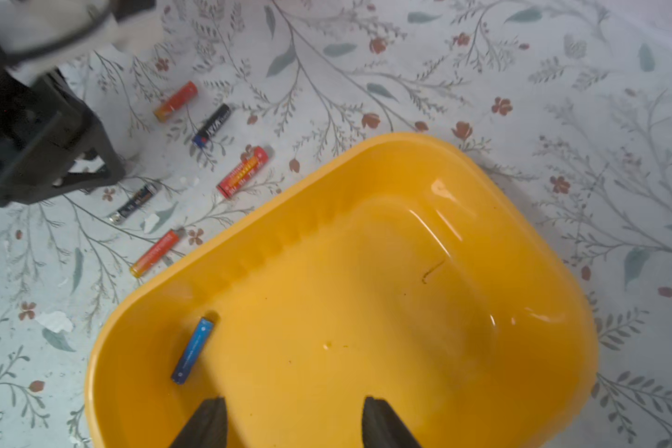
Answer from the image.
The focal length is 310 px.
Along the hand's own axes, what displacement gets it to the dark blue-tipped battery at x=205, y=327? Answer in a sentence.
The gripper should go 63 mm to the left, 61 mm down and 109 mm forward.
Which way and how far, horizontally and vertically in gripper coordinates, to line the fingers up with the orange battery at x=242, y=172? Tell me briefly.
It's 43 mm to the left and 21 mm up.
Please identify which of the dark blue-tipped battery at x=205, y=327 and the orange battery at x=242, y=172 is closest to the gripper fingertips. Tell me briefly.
Pretty sure it's the dark blue-tipped battery.
